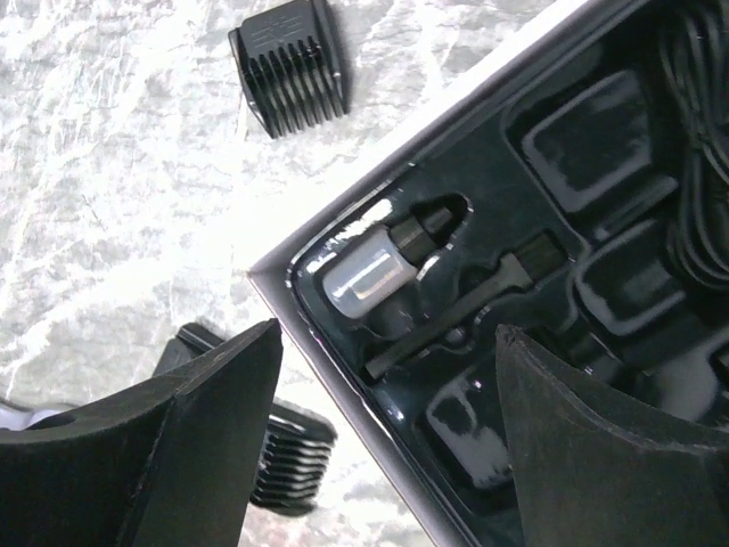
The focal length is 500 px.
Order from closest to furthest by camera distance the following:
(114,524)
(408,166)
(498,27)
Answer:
(114,524) → (408,166) → (498,27)

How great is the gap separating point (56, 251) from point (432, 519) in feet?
0.78

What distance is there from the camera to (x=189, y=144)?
25.3 cm

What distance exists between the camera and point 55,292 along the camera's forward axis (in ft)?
0.92

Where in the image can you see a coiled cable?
(727, 194)

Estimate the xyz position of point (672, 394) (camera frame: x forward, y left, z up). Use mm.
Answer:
(152, -100, -39)

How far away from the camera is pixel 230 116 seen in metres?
0.25

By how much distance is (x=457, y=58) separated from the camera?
21.6cm

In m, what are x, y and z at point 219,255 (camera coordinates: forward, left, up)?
(0.254, 0.072, 0.009)

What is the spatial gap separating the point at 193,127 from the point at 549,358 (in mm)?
212

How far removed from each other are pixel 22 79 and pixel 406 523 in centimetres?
30.5

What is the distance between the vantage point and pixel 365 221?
174mm

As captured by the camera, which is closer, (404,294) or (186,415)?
(186,415)

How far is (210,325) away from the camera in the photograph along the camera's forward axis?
10.15 inches

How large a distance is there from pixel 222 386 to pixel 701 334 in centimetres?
14.5

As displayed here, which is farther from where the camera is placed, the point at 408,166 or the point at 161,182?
the point at 161,182

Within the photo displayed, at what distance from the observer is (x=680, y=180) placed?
0.15 meters

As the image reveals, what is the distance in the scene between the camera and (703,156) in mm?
152
